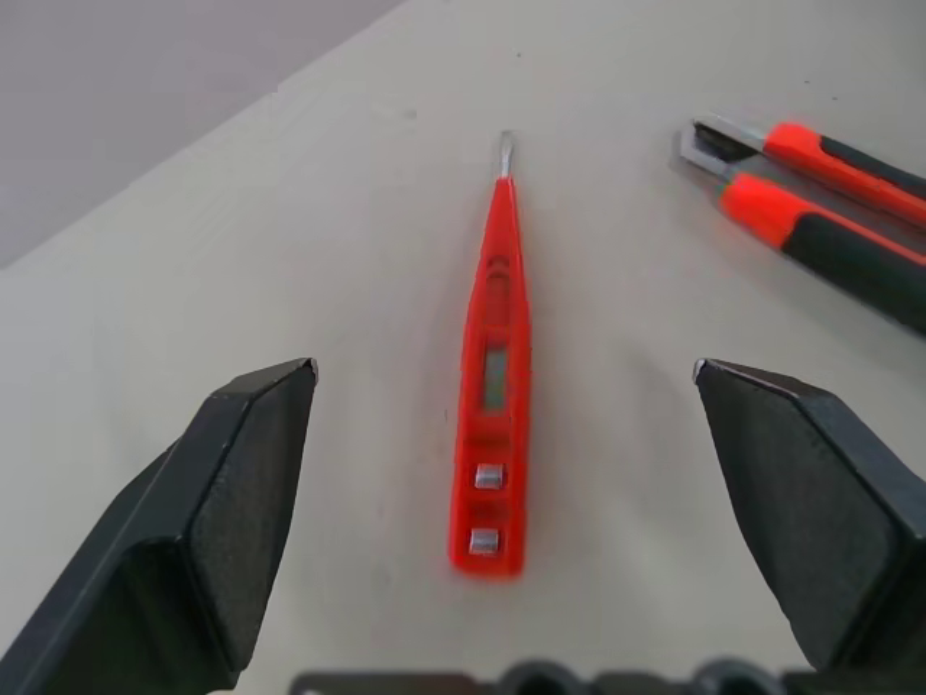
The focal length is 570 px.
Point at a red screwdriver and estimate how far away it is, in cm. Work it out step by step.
Position in the image: (491, 435)
Edges: (460, 356), (529, 359)
Apparent span = sqrt((529 - 460)^2 + (359 - 356)^2) = 69 px
Physical span: about 1.7 cm
Distance from the camera = focal length * physical span / apparent span = 570 * 1.7 / 69 = 14.0 cm
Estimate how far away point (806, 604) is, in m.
0.07
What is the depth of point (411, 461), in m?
0.14
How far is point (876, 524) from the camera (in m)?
0.06
